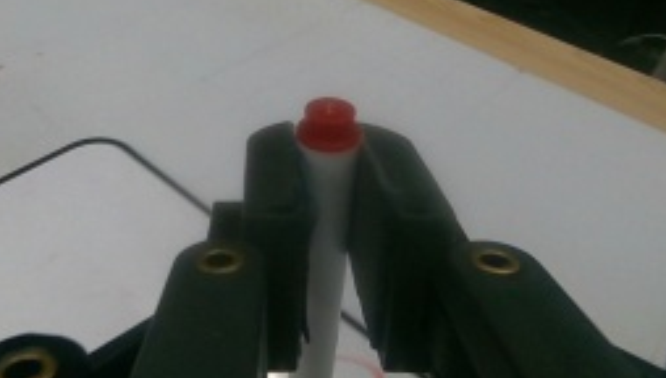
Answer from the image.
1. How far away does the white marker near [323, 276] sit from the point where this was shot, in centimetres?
~10.6 cm
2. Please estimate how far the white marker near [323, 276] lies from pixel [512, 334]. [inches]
~1.9 in
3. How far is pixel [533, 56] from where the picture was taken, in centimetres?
~40.9 cm
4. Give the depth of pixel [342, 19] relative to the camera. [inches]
~15.0 in
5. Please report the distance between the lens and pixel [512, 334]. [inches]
~2.4 in
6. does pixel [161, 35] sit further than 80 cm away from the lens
nope
